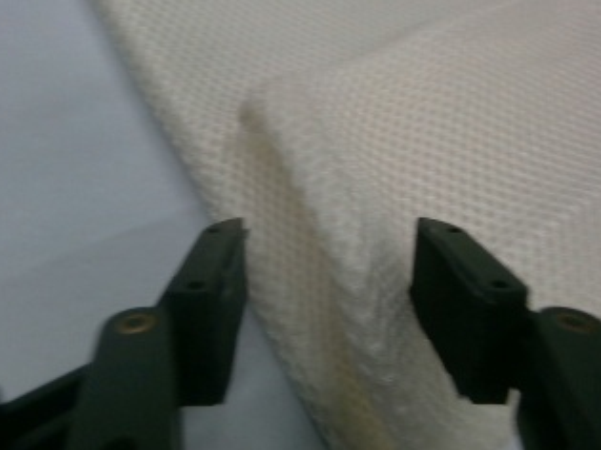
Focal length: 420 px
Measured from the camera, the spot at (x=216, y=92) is 0.144 m away.
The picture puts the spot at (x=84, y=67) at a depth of 0.141 m.
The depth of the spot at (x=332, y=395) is 0.095 m.
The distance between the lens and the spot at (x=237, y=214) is 0.112 m.
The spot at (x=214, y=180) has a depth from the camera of 0.118 m.
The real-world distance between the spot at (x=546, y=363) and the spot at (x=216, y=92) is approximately 0.125 m.
